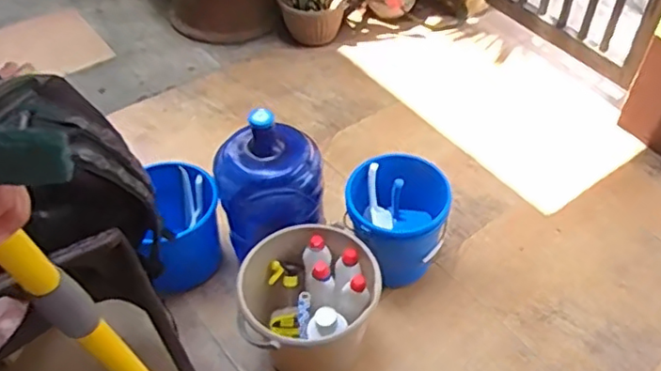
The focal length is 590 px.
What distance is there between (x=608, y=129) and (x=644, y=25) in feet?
1.24

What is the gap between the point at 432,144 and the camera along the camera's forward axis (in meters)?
2.01

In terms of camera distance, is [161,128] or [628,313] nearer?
[628,313]

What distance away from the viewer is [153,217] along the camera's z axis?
3.733 feet

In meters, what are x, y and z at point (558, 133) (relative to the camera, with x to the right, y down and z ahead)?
(0.832, -0.186, 2.075)

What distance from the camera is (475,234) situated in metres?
1.72

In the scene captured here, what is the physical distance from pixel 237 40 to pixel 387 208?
3.847 ft

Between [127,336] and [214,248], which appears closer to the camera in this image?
[127,336]

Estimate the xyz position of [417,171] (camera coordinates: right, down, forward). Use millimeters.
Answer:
(231, -35, 1516)

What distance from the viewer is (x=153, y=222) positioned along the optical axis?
1.15 meters

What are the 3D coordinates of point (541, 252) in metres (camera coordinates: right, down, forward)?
(0.620, 0.196, 1.667)

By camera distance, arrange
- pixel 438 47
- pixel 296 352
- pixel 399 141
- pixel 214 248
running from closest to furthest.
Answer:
pixel 296 352 < pixel 214 248 < pixel 399 141 < pixel 438 47

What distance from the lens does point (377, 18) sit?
2.49 meters

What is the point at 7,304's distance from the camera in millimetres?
1068

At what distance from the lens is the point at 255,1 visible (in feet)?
7.46

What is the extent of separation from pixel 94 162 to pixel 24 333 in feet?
1.22

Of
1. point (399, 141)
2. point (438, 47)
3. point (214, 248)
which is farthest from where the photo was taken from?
point (438, 47)

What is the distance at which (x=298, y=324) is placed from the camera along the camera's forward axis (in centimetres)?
143.2

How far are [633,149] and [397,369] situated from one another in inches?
47.83

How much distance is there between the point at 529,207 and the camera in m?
1.80

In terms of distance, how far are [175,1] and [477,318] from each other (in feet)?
5.53

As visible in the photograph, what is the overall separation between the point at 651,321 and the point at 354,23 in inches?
64.84

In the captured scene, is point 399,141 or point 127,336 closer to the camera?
point 127,336
